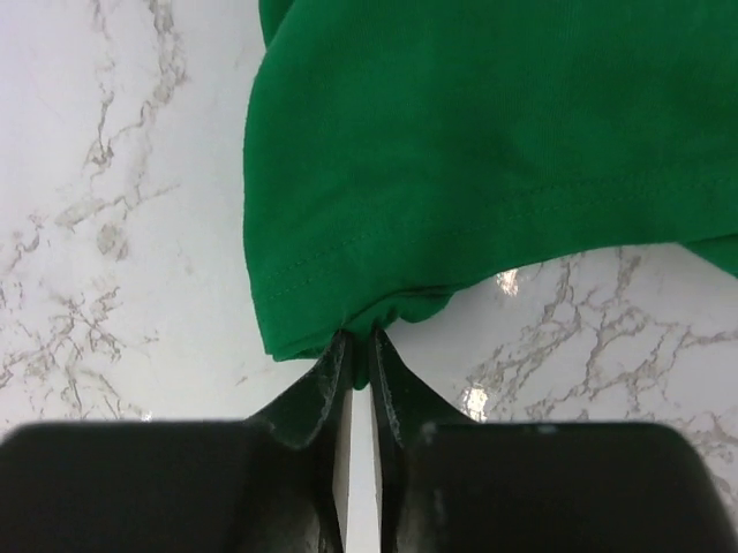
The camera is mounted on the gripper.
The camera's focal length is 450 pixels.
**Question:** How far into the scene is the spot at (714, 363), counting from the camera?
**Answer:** 14 centimetres

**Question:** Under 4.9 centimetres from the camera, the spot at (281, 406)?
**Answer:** no

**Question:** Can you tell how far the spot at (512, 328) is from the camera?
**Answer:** 14 centimetres

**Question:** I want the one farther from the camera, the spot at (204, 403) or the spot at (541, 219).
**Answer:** the spot at (204, 403)

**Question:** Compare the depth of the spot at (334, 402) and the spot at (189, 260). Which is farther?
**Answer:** the spot at (189, 260)

